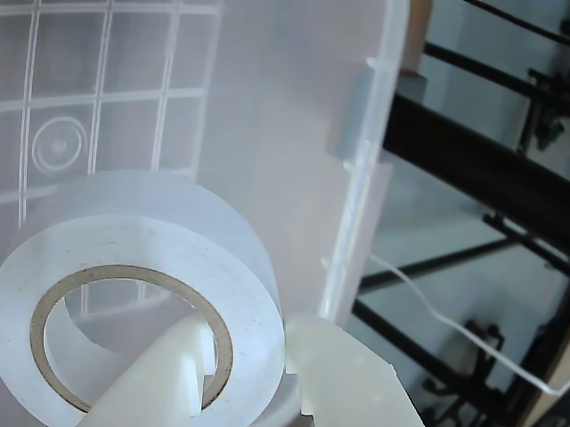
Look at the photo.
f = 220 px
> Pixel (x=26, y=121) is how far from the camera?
13.6 cm from the camera.
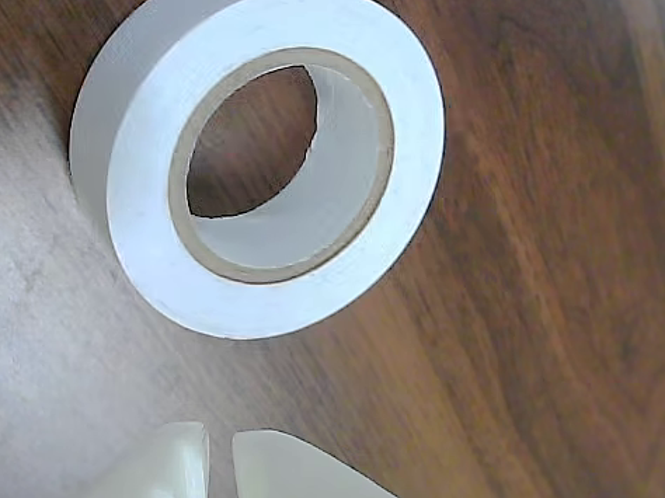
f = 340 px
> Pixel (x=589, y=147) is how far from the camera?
24.0 cm from the camera.
